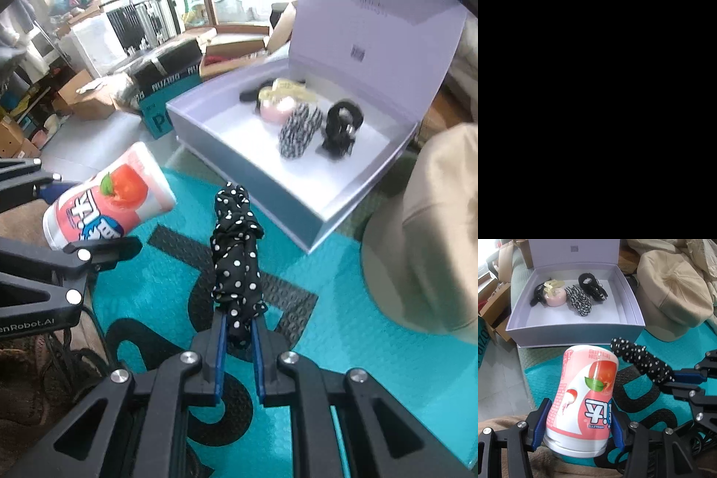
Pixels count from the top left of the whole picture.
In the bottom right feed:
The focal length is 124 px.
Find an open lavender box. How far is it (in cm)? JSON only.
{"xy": [574, 331], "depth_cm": 17.8}
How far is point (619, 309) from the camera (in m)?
0.231
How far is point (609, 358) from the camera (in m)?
0.094
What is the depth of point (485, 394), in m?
0.614
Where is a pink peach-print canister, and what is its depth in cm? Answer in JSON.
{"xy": [584, 399], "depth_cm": 8.3}
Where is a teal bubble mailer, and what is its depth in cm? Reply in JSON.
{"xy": [658, 343], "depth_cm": 21.5}
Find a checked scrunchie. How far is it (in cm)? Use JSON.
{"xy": [580, 300], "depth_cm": 21.9}
